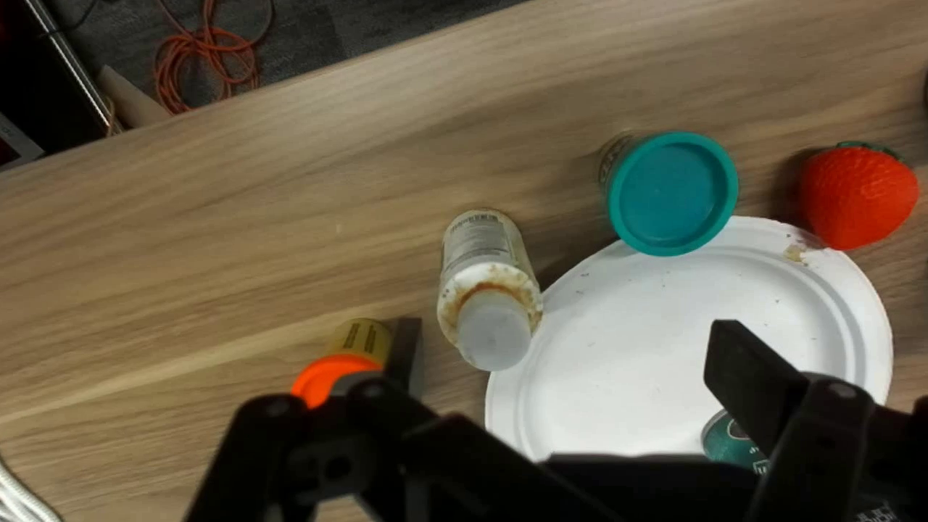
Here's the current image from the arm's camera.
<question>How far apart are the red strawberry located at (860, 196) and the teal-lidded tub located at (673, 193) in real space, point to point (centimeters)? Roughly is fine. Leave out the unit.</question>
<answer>9</answer>
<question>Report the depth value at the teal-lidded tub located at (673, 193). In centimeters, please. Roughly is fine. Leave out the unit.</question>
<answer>21</answer>
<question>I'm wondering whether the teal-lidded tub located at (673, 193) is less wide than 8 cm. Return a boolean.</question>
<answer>True</answer>
